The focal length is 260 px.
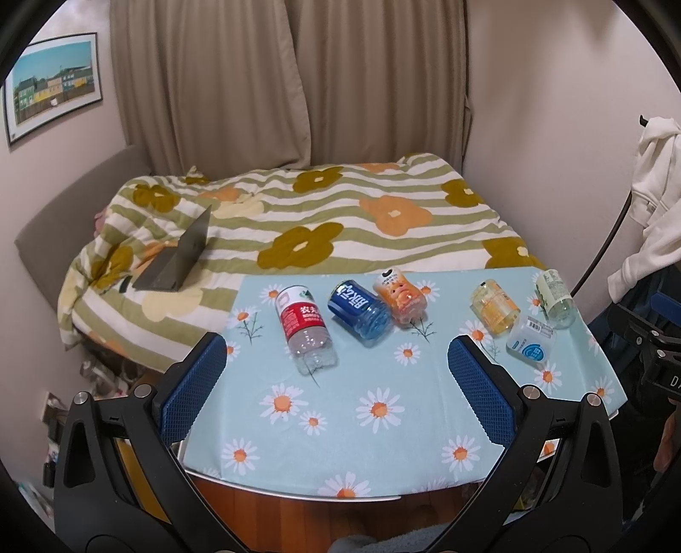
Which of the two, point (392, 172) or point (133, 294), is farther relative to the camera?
point (392, 172)

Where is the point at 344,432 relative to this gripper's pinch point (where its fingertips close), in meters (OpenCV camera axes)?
(0.007, 0.191, 0.159)

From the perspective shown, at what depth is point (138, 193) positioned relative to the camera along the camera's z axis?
960mm

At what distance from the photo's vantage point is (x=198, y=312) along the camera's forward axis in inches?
27.78

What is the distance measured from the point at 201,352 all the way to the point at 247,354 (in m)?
0.336

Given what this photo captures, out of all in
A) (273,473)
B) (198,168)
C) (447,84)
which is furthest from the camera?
(198,168)

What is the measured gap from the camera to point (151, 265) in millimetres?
859

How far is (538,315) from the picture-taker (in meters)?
0.400

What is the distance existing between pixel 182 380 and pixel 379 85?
1.631m

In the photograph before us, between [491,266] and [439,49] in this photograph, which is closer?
[491,266]

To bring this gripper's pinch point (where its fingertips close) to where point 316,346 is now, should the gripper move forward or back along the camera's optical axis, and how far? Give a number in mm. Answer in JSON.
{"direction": "forward", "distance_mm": 213}

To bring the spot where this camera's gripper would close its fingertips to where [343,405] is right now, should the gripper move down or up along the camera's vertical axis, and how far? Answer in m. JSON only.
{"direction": "down", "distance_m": 0.165}

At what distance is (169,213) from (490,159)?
64.54 inches

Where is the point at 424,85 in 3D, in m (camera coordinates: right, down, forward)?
(0.535, -1.091, 1.306)

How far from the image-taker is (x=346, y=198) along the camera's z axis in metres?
1.068

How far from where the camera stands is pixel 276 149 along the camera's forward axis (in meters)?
1.437

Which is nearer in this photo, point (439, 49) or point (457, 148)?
point (439, 49)

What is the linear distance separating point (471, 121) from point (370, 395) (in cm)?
156.7

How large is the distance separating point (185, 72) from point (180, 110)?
26.2cm

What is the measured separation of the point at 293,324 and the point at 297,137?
126.0cm

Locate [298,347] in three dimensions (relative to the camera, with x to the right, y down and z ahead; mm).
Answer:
(-55, 119, 342)

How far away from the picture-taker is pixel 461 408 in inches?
11.69

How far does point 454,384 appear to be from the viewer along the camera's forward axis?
1.078 feet

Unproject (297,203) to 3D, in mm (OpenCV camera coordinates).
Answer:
(-188, -255, 1157)

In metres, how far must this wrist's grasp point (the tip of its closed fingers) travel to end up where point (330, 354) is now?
0.281

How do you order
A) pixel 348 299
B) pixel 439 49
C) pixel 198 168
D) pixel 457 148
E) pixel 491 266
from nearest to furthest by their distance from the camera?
pixel 348 299
pixel 491 266
pixel 439 49
pixel 457 148
pixel 198 168

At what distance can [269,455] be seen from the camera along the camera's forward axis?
0.262 metres
